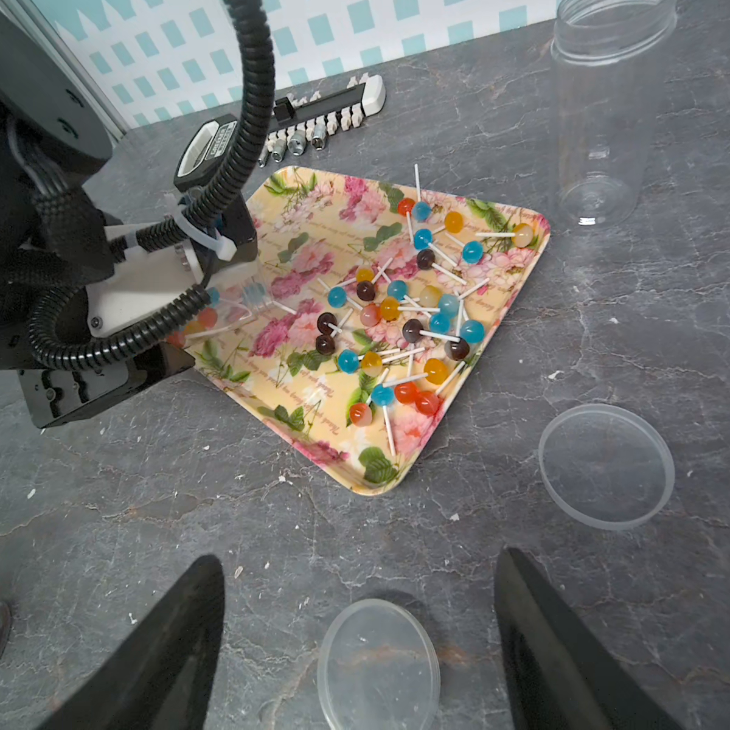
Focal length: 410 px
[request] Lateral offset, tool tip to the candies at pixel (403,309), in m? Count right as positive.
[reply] +0.031
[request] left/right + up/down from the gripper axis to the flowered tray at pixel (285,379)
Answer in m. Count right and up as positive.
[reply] (-0.053, -0.062)
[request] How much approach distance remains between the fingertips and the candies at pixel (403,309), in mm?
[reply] 202
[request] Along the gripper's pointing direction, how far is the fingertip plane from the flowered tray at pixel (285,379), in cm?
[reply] 19.8
